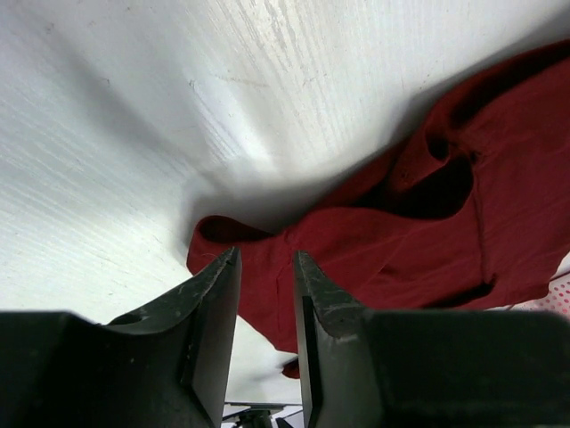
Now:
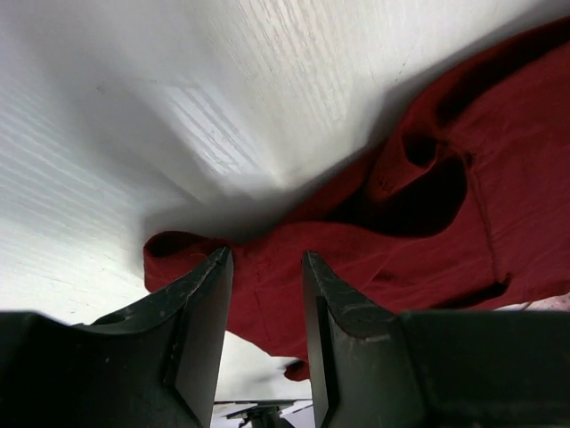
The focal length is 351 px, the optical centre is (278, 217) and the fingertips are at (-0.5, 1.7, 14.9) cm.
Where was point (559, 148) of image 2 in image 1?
[546, 154]
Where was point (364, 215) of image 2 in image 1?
[386, 204]
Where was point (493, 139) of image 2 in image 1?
[496, 141]
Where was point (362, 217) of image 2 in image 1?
[384, 206]
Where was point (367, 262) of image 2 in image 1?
[383, 247]
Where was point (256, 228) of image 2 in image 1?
[287, 216]
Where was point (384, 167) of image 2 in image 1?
[407, 160]
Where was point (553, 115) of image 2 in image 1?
[545, 123]
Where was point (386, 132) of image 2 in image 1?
[407, 133]
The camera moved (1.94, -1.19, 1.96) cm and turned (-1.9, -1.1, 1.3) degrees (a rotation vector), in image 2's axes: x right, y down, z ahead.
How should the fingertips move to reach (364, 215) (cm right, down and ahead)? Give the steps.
Match in image 1: (386, 204)
Lens distortion: small
Without the rotation = (386, 204) rotated by (1.9, 1.1, -1.3) degrees = (393, 190)
Disparity in x = 393 - 364 = 29 px
Pixels from centre = 393 - 278 = 115 px
Depth = (focal length · move right - pixels from centre · move ahead) / disparity = (351 · 1.94 - 115 · 1.96) / 29 = (680.94 - 225.4) / 29 = 455.54 / 29 = 15.7 cm
Right of the camera = (x - centre x) · depth / focal length = (364 - 278) · 15.7 / 351 = 3.8 cm
Down from the camera = (y - centre y) · depth / focal length = (215 - 217) · 15.7 / 351 = -0.1 cm
From the fingertips = (right, down, depth) - fingertips = (3.8, -0.1, 15.7) - (-0.5, 1.7, 14.9) = (4.3, -1.8, 0.8) cm
Would the fingertips close on that exact spot? no
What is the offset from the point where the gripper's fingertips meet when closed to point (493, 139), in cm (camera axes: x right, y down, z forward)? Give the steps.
Match in image 1: (496, 141)
Lens distortion: small
Without the rotation = (496, 141) rotated by (1.9, 1.1, -1.3) degrees = (505, 123)
Disparity in y = 123 - 139 = -16 px
Pixels from centre = 123 - 217 = -94 px
Depth = (focal length · move down - pixels from centre · move ahead) / disparity = (351 · (-1.19) - (-94) · 1.96) / (-16) = (-417.69 - (-184.24)) / (-16) = -233.45 / (-16) = 14.6 cm
Right of the camera ≈ 9.1 cm
Down from the camera ≈ -3.3 cm
From the fingertips = (right, down, depth) - fingertips = (9.1, -3.3, 14.6) - (-0.5, 1.7, 14.9) = (9.6, -5.0, -0.3) cm
Would the fingertips close on that exact spot? no
